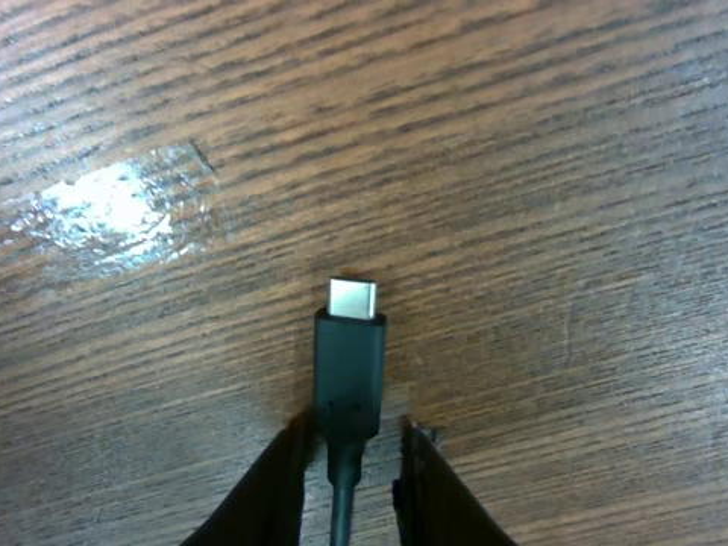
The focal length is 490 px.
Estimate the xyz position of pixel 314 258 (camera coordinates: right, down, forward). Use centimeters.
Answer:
(-0.9, -0.3, 8.5)

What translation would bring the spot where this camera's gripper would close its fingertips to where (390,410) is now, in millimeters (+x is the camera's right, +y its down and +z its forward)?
(7, -8, 0)

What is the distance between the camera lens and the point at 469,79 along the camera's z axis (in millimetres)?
77

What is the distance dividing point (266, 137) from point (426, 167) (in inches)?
1.05

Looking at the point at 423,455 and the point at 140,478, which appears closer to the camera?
the point at 423,455

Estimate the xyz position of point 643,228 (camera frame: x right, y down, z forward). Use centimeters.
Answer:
(4.8, -0.8, 8.4)

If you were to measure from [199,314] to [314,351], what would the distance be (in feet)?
0.072

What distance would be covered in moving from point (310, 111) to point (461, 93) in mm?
24

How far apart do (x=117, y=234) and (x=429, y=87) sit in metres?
0.058

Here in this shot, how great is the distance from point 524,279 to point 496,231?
0.034 ft

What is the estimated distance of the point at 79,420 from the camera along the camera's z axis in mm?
95

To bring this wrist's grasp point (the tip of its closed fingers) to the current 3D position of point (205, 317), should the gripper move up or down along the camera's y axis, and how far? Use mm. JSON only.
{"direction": "up", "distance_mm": 26}

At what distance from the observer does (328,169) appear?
8.1cm

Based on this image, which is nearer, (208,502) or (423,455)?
(423,455)

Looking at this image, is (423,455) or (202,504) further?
(202,504)

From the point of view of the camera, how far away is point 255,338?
0.090 m

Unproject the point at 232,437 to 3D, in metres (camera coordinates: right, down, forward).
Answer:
(-0.026, 0.032, 0.097)

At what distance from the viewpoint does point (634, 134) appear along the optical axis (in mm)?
80

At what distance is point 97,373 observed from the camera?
0.092 m

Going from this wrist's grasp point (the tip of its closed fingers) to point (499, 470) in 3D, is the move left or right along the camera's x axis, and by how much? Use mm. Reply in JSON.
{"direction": "right", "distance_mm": 30}

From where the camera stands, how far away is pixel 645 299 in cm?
8.8

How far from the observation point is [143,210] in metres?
0.082

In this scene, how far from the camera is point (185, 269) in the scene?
0.282 ft

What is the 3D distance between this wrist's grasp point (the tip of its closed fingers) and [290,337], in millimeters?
26

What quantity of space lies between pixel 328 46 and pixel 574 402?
0.077 m
